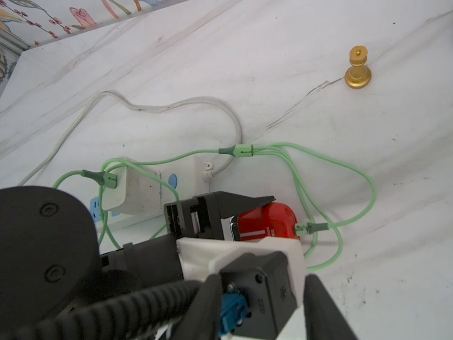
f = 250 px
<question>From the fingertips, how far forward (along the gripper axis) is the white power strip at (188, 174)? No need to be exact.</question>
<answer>Around 0.20 m to go.</answer>
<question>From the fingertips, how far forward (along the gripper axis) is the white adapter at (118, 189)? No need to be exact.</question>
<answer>Around 0.15 m to go.</answer>
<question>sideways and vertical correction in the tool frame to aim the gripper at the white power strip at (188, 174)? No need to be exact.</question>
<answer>It's 0.09 m left and 0.07 m down.</answer>
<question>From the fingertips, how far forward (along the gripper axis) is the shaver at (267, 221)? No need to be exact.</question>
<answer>Around 0.12 m to go.</answer>
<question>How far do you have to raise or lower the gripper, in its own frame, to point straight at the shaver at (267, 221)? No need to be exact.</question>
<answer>Shift 0.07 m down.</answer>
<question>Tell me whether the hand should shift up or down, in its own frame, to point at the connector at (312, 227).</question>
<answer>Shift down.</answer>
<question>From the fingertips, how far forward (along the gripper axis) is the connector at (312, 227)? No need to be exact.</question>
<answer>Around 0.14 m to go.</answer>
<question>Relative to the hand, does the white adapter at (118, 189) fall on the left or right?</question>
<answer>Left, as far as I can tell.</answer>
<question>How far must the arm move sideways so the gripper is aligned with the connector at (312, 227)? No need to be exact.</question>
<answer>For the connector at (312, 227): 0.05 m right.</answer>
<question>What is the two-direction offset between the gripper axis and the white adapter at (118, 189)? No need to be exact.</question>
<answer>Shift 0.15 m left and 0.06 m down.</answer>
